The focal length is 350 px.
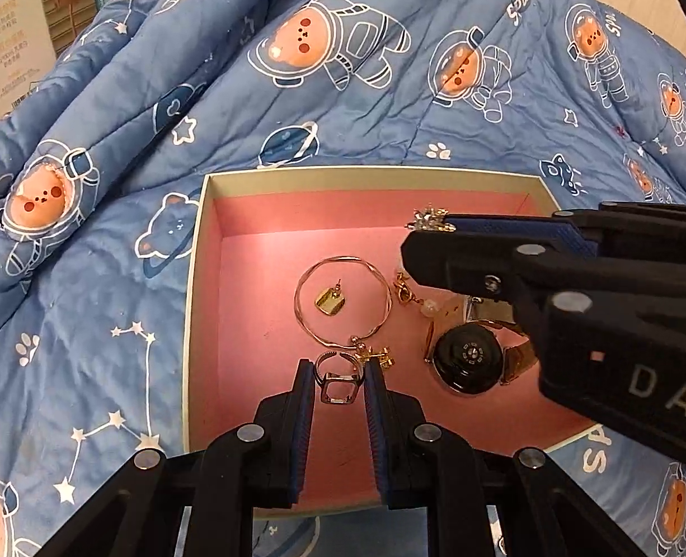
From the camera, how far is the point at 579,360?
0.044 m

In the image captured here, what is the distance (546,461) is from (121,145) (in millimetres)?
248

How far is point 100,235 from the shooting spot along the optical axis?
0.175 meters

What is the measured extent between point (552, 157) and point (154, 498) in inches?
14.92

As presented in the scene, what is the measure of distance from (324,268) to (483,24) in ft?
0.838

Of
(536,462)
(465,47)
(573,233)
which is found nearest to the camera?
(536,462)

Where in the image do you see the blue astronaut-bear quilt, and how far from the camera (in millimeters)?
(342,71), 212 millimeters

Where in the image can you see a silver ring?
[338,383]

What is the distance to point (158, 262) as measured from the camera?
0.175 m

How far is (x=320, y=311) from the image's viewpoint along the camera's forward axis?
175 millimetres

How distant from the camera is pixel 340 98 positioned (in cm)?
23.2

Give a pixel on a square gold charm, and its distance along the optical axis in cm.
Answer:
(329, 301), 17.8 cm

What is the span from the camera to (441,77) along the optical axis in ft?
0.807

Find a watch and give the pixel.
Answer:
(469, 357)

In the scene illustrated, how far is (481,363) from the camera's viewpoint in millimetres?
157

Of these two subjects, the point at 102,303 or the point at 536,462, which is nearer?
the point at 536,462

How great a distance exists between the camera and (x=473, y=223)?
109mm

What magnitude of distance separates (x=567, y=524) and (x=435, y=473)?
3.4cm

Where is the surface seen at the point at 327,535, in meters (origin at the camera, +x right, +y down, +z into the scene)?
(-0.006, 0.109, 0.115)

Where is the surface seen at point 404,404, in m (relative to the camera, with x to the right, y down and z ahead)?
(0.018, 0.036, 0.093)

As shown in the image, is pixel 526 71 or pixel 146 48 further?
pixel 526 71
